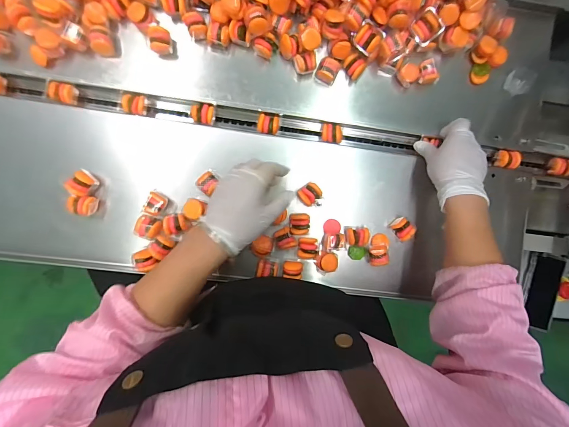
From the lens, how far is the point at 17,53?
19.66 inches

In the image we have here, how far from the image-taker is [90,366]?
0.324m

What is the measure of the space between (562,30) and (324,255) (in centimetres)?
70.8

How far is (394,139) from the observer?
1.761 feet

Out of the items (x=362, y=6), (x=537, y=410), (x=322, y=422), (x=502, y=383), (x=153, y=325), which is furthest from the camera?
(x=362, y=6)

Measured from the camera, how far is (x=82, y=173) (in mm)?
482

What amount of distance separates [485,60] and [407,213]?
27.5cm

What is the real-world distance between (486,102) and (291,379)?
0.549m

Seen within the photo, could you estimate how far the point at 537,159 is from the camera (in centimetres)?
55.6

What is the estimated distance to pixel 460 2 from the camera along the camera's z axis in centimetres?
46.5

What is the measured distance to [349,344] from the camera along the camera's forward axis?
0.272 metres

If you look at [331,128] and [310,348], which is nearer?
[310,348]

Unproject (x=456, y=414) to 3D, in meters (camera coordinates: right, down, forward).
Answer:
(0.120, 0.140, 0.215)

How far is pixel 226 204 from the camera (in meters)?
0.387

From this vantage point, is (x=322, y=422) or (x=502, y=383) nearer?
(x=322, y=422)

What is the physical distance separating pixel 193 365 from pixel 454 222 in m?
0.356

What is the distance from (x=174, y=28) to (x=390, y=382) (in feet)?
1.789

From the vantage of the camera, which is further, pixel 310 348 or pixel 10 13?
pixel 10 13

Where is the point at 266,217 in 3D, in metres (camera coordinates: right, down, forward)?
(-0.020, 0.004, 0.398)

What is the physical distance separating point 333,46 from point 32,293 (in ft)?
4.334

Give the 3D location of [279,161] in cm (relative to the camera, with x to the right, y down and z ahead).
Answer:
(-0.8, -11.6, 71.7)

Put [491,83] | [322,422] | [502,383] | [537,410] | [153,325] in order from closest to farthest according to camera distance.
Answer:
[322,422], [537,410], [502,383], [153,325], [491,83]

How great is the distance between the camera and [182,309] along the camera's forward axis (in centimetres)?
37.3
